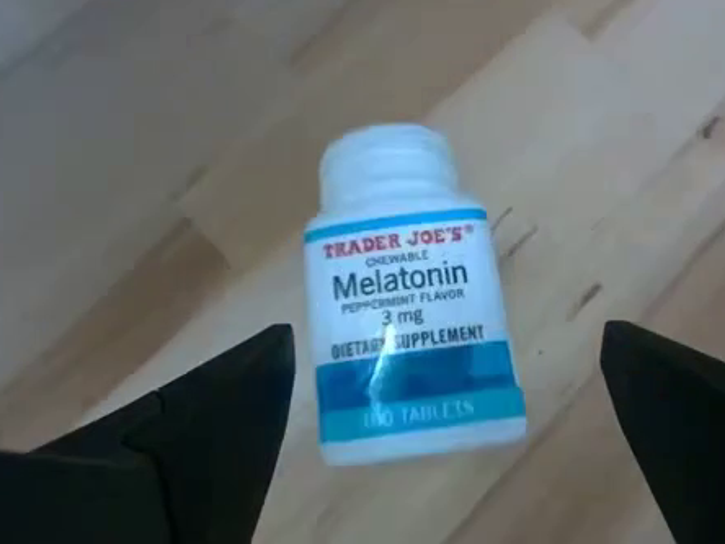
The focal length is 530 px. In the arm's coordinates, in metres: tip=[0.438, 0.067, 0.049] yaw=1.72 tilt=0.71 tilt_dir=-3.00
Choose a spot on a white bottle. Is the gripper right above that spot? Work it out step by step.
White bottle: pixel (409, 303)
Going straight down, the gripper lands at: (444, 357)
Gap right in the picture ≈ -0.008 m
Gap up in the picture ≈ 0.013 m
Picture right, in the arm's axes = (cos(yaw), sin(yaw)) = (cos(1.72), sin(1.72)) = (-0.149, 0.989)
Picture up, in the arm's axes = (-sin(yaw), cos(yaw)) = (-0.989, -0.149)
Move = gap right * picture right + gap up * picture up = -0.008 * (-0.149, 0.989) + 0.013 * (-0.989, -0.149) = (-0.012, -0.010) m
Goal = tip + move = (0.438, 0.067) + (-0.012, -0.010) = (0.426, 0.057) m
Distance to move = sqrt((-0.012)^2 + (-0.010)^2) = 0.016 m
Lined up (within 0.02 m)? 0.016 < 0.02, so yes
